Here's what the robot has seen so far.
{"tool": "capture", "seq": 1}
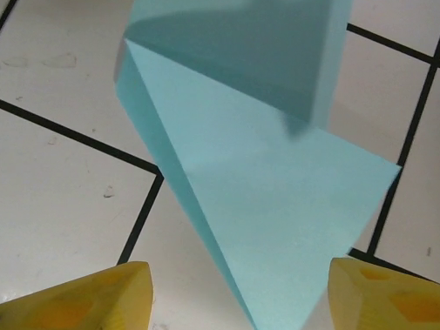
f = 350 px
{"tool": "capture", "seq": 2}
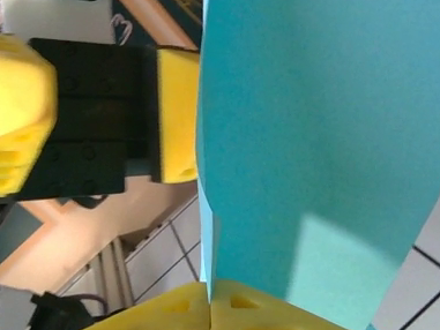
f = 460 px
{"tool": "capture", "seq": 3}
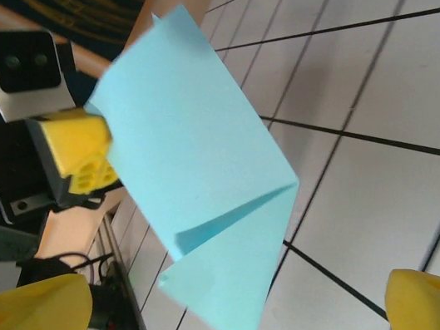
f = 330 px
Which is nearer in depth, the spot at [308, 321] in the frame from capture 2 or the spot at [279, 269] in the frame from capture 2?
the spot at [308, 321] in the frame from capture 2
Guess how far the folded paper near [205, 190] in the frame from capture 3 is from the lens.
6.5 inches
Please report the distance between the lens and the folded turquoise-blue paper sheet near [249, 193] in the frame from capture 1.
4.7 inches
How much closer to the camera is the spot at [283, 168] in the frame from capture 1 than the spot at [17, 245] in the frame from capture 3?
8.0 inches
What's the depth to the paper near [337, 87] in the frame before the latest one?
4.1 inches
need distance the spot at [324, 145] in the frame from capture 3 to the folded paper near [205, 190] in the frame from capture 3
5.8 inches
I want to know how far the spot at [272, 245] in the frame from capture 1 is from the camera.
5.0 inches
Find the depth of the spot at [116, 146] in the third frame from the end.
6.2 inches
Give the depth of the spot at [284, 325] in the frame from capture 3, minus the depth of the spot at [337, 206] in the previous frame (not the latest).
4.9 inches
